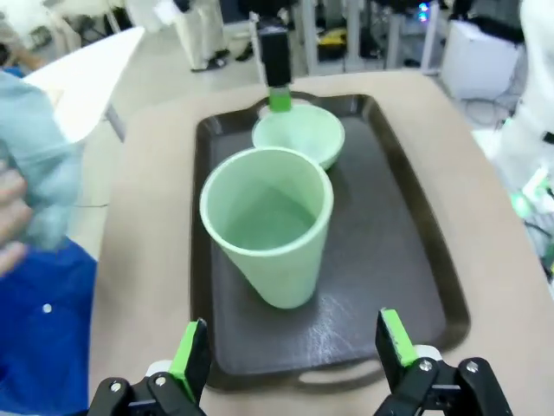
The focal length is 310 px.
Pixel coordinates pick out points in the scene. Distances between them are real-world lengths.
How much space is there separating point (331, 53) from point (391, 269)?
1986 millimetres

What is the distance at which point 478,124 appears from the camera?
5.580ft

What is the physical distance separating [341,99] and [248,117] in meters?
0.152

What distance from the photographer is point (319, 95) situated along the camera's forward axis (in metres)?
0.520

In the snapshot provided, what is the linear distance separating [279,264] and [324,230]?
0.037 meters

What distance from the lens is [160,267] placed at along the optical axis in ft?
1.211

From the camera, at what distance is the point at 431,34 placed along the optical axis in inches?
67.65

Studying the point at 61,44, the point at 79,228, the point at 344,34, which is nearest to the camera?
the point at 79,228

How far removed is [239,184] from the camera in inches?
9.48

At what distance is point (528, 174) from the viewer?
48.2 cm

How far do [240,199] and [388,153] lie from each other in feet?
0.868

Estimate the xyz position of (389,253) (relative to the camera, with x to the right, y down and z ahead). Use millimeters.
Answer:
(132, 46, 346)

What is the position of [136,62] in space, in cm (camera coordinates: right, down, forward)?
(-130.3, -140.6, 249.6)

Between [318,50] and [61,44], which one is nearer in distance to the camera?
[318,50]

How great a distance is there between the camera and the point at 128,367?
0.301 meters

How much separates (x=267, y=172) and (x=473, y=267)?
0.919 ft

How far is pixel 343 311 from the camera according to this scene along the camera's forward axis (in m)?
0.315

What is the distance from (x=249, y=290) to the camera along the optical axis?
34.1 cm

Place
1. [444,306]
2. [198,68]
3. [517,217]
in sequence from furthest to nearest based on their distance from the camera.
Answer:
[198,68]
[517,217]
[444,306]

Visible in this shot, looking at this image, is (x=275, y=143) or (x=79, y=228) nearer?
(x=275, y=143)

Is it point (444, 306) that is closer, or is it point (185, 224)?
point (444, 306)

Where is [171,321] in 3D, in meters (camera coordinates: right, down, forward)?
(-0.119, 0.123, 0.330)

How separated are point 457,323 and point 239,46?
261.8cm
